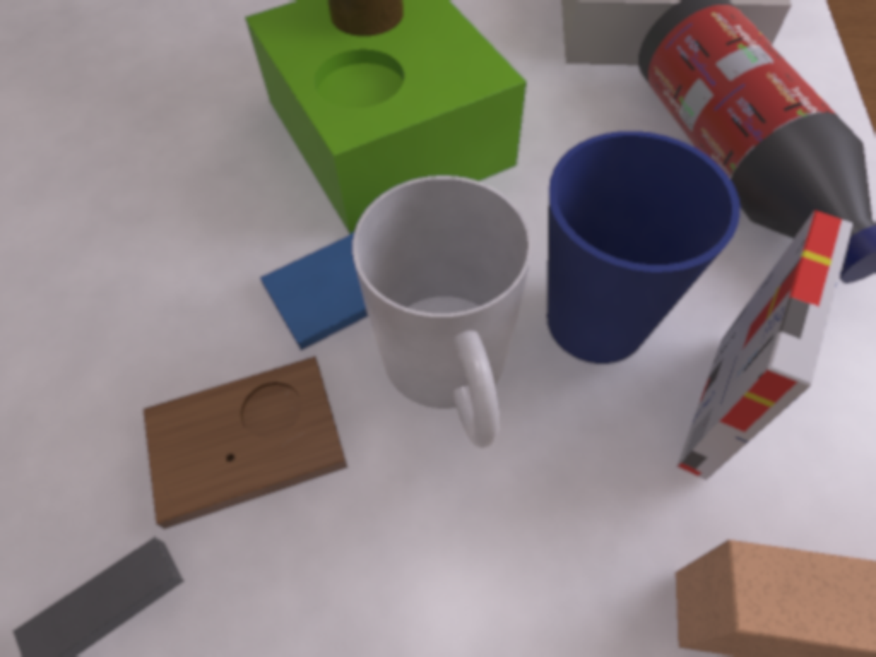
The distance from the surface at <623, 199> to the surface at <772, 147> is 9.4 centimetres.
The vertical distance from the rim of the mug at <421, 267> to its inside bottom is 8.6 centimetres.
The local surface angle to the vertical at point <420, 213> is 1 deg.
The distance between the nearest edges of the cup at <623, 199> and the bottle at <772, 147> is 7.0 centimetres.
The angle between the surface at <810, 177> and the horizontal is 44 deg.
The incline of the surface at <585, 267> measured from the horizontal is 83 deg.
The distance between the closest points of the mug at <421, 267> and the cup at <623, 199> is 1.1 centimetres.
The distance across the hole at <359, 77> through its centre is 5.0 centimetres.
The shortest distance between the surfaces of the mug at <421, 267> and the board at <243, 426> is 3.1 centimetres.
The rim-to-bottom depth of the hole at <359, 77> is 0.9 centimetres.
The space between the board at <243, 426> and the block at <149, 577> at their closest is 0.6 centimetres.
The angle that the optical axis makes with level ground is 59 deg.
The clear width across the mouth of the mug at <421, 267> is 6.8 centimetres.
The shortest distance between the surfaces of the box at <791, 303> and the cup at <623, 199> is 2.4 centimetres.
